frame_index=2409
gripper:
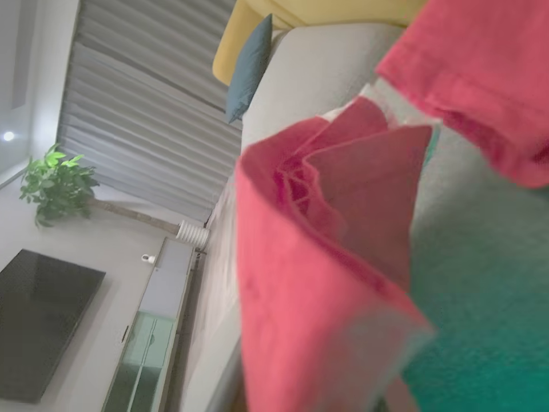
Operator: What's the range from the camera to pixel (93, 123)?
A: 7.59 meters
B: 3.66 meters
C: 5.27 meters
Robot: B
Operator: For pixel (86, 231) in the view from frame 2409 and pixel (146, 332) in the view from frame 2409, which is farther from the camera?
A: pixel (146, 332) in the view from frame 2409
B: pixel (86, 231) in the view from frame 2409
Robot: B
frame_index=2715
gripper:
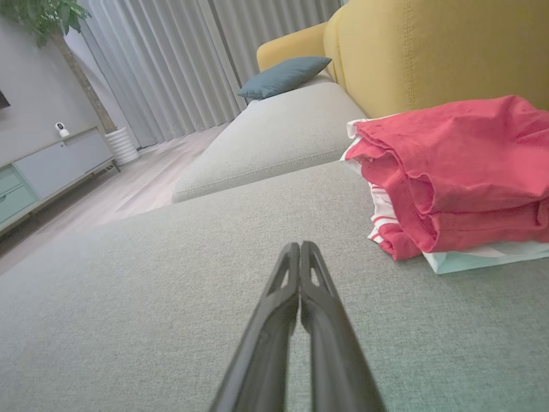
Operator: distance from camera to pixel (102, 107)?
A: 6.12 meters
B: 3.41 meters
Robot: B
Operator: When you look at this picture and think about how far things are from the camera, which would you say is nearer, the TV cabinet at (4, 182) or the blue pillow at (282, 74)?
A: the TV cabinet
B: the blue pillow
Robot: B
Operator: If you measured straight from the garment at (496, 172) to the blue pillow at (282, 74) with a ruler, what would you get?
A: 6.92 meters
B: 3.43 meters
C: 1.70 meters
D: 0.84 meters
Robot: C
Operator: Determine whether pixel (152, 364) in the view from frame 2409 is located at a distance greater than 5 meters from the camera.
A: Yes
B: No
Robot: B
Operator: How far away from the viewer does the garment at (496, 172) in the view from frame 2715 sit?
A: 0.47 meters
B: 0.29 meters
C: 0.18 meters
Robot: C
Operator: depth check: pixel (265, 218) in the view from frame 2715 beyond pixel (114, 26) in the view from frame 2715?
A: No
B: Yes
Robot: A
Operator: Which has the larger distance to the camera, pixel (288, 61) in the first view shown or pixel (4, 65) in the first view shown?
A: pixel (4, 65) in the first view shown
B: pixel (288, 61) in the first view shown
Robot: A
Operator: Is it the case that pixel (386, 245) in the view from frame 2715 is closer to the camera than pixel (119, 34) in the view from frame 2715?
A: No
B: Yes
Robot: B
